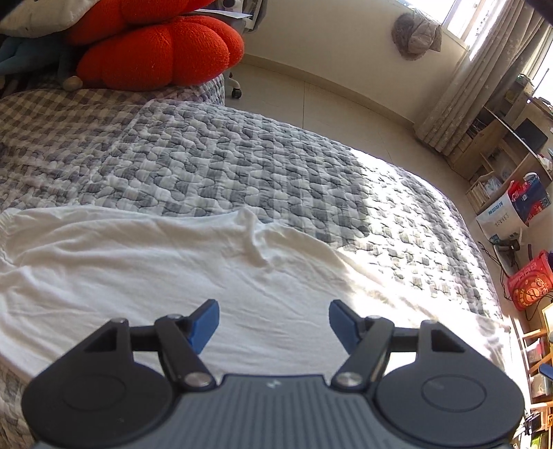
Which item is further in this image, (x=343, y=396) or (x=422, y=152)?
(x=422, y=152)

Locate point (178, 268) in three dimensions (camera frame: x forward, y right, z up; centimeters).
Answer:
(19.0, -7.3, -2.0)

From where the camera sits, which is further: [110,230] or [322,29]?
[322,29]

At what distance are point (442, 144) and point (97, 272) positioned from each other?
8.161 ft

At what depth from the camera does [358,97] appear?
1.909 metres

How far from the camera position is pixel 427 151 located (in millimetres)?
1862

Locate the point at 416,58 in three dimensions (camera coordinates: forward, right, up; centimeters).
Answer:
(148.8, 120.5, 154.2)

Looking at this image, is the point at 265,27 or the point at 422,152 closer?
the point at 265,27

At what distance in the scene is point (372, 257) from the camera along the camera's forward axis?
26.9cm

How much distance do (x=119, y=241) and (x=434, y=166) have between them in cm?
219.6

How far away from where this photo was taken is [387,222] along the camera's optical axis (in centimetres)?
31.8

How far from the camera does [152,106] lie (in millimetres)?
314

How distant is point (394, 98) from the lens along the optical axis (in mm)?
1845

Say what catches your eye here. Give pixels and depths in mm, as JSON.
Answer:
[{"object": "bed", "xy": [241, 165], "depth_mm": 303}, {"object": "white garment", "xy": [155, 269], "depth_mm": 183}]

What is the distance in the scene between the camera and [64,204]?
0.202 meters

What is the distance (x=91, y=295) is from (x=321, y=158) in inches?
13.17

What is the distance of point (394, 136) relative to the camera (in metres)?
1.759

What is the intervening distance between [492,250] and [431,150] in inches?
43.41
